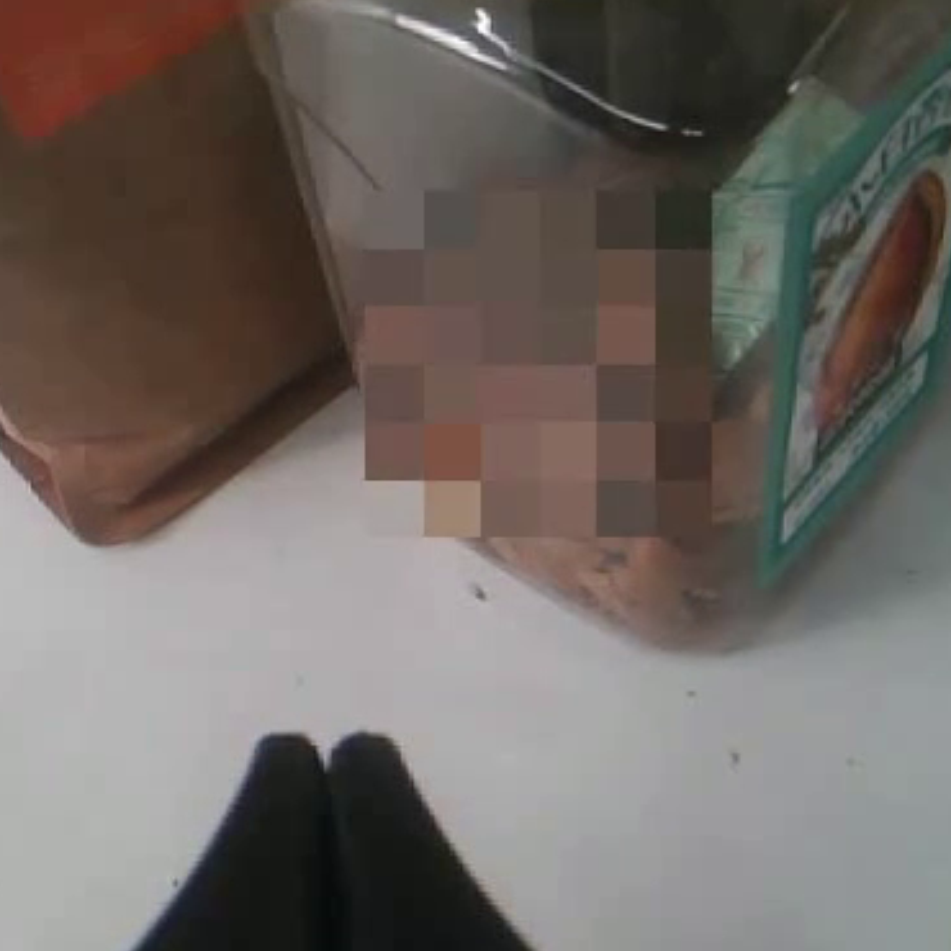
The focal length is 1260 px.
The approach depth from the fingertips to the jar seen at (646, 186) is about 65 mm.
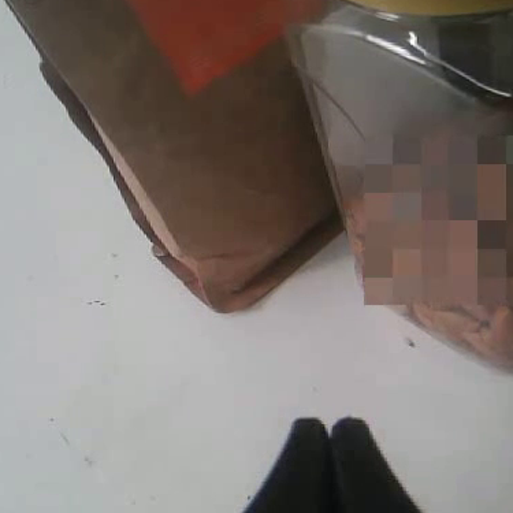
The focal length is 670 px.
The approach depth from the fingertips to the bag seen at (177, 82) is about 124 mm.
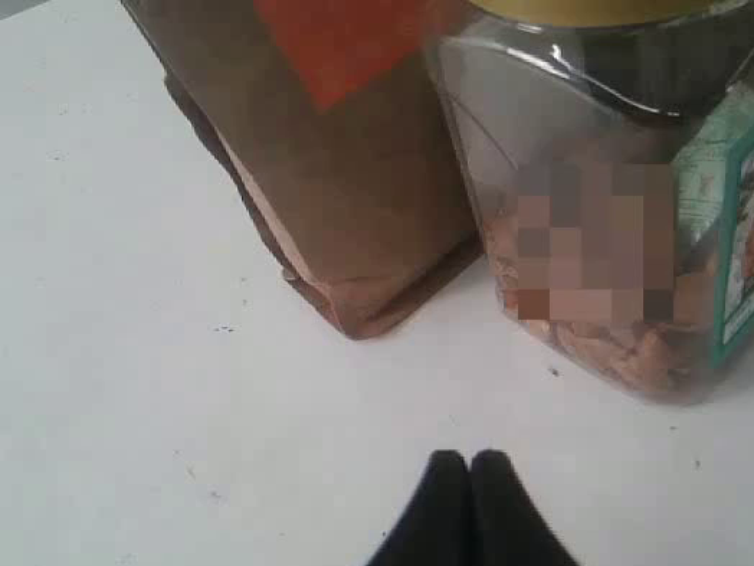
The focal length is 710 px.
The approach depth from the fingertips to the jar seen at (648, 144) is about 64 mm.
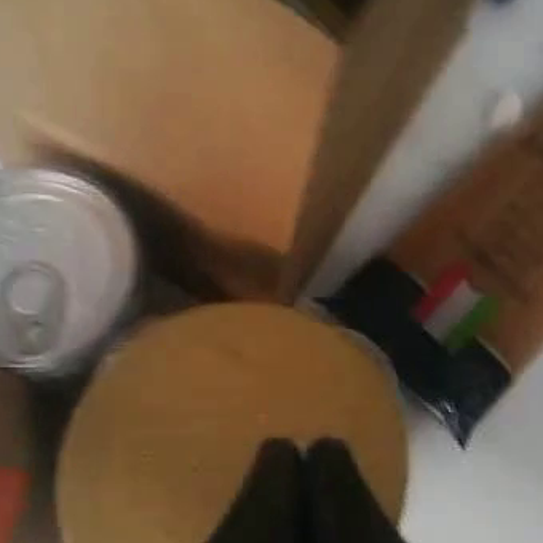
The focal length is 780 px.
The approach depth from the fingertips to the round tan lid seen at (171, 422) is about 85 mm.
